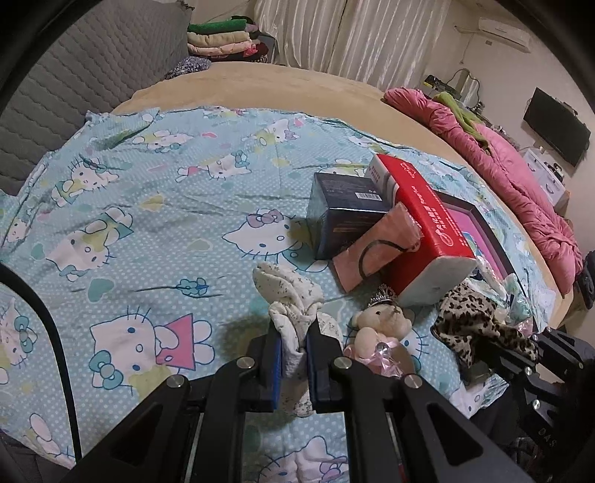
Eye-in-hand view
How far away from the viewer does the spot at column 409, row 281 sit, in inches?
Approximately 7.7 inches

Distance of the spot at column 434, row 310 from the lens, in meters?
Approximately 0.239 meters

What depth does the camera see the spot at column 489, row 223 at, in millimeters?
Approximately 389 millimeters

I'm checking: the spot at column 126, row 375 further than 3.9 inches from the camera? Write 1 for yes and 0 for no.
1

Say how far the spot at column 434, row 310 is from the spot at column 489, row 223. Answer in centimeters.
Approximately 35.4 centimeters

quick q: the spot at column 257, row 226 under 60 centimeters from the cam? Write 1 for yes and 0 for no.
1

